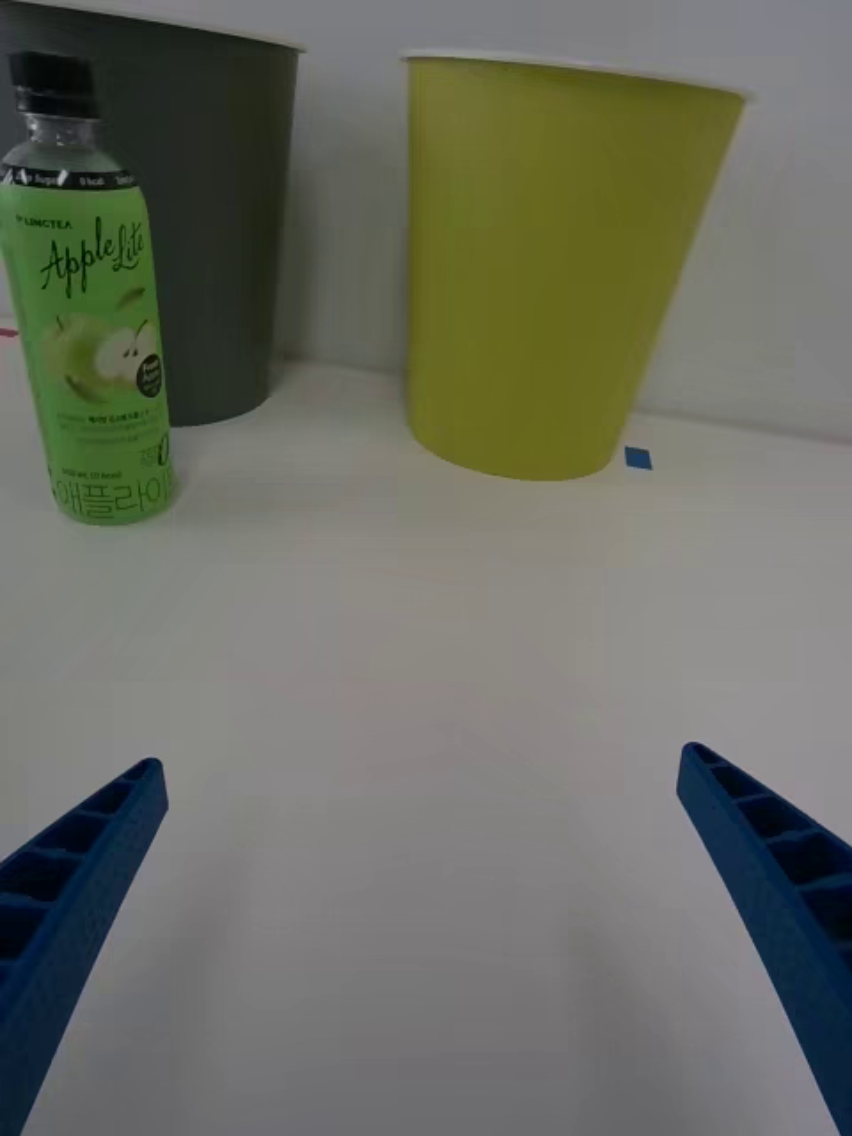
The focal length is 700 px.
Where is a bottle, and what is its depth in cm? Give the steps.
Position in the image: (93, 311)
Edges: (62, 117), (104, 525)
Size in the image = sqrt((104 - 62)^2 + (525 - 117)^2) = 410 px
True size: about 18.4 cm
Distance = focal length * true size / size in the image = 700 * 18.4 / 410 = 31.4 cm
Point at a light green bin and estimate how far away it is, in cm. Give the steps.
Position in the image: (556, 268)
Edges: (515, 477), (577, 66)
Size in the image = sqrt((577 - 515)^2 + (477 - 66)^2) = 416 px
True size: about 22.8 cm
Distance = focal length * true size / size in the image = 700 * 22.8 / 416 = 38.4 cm
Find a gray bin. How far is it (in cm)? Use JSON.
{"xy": [213, 215], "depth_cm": 41.8}
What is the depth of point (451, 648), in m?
0.319
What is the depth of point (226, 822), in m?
0.232
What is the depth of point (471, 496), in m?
0.445
